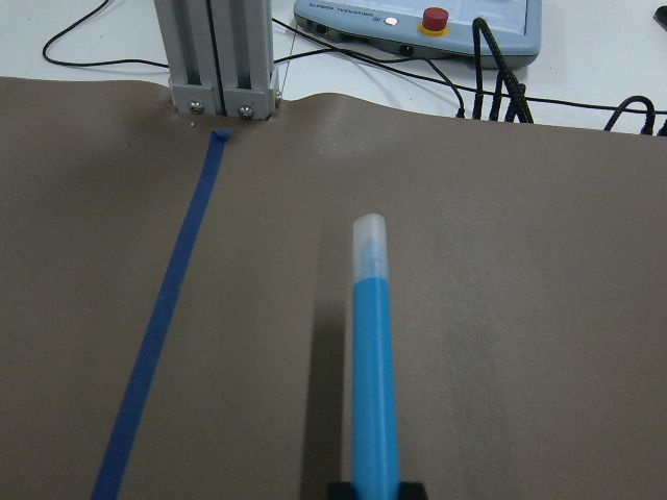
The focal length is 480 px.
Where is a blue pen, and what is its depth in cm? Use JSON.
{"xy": [376, 479], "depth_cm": 15.8}
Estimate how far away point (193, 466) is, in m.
0.196
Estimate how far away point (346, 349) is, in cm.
23.3
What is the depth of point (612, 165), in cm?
32.8
